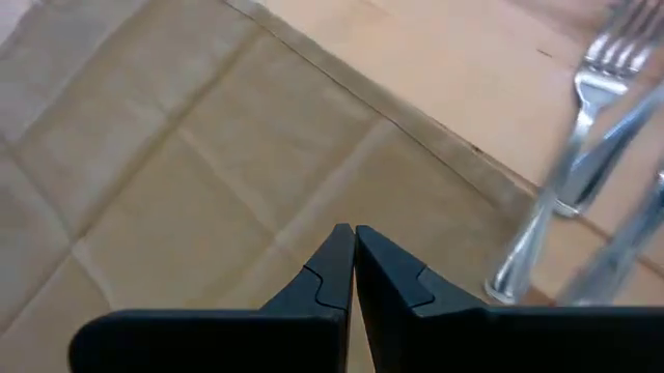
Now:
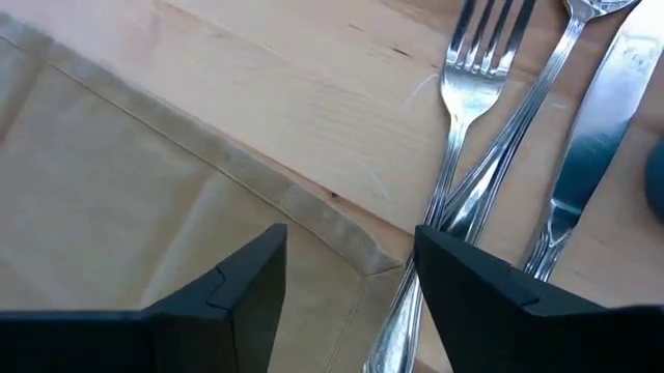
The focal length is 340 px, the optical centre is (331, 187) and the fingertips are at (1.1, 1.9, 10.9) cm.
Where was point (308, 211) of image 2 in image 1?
[456, 156]
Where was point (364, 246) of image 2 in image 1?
[499, 186]
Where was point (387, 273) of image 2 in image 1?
[517, 206]
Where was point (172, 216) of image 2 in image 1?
[343, 146]
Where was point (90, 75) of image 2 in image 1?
[296, 40]
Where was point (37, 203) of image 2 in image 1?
[239, 125]
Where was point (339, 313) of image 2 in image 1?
[471, 233]
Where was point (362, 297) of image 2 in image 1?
[492, 224]
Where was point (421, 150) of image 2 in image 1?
[551, 126]
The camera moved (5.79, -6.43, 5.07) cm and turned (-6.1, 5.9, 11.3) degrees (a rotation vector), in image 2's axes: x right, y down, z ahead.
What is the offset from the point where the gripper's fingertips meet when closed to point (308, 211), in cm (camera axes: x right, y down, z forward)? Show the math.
Same point in image 1: (456, 156)
Lens distortion: small
Corrected for the turn = (456, 156) rotated by (6.1, -5.9, -11.3) degrees = (408, 100)
Parallax in y = 100 - 211 = -111 px
Pixels from centre = 100 - 187 = -87 px
Depth = (focal length * move down - pixels from centre * move ahead) / parallax = (340 * (-6.43) - (-87) * 5.07) / (-111) = (-2186.2 - (-441.09)) / (-111) = -1745.11 / (-111) = 15.7 cm
Right of the camera = (x - centre x) * depth / focal length = (308 - 331) * 15.7 / 340 = -1.1 cm
Down from the camera = (y - centre y) * depth / focal length = (211 - 187) * 15.7 / 340 = 1.1 cm
Offset = (right, down, depth) - fingertips = (-1.1, 1.1, 15.7) - (1.1, 1.9, 10.9) = (-2.2, -0.8, 4.8) cm
Would closing now pinch that exact spot? no
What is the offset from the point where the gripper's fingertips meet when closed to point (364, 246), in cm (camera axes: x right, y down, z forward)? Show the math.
Same point in image 1: (499, 186)
Lens distortion: small
Corrected for the turn = (499, 186) rotated by (6.1, -5.9, -11.3) degrees = (452, 122)
Parallax in y = 122 - 246 = -124 px
Pixels from centre = 122 - 187 = -65 px
Depth = (focal length * move down - pixels from centre * move ahead) / parallax = (340 * (-6.43) - (-65) * 5.07) / (-124) = (-2186.2 - (-329.55)) / (-124) = -1856.65 / (-124) = 15.0 cm
Right of the camera = (x - centre x) * depth / focal length = (364 - 331) * 15.0 / 340 = 1.5 cm
Down from the camera = (y - centre y) * depth / focal length = (246 - 187) * 15.0 / 340 = 2.6 cm
Offset = (right, down, depth) - fingertips = (1.5, 2.6, 15.0) - (1.1, 1.9, 10.9) = (0.4, 0.7, 4.1) cm
Would closing now pinch that exact spot? no
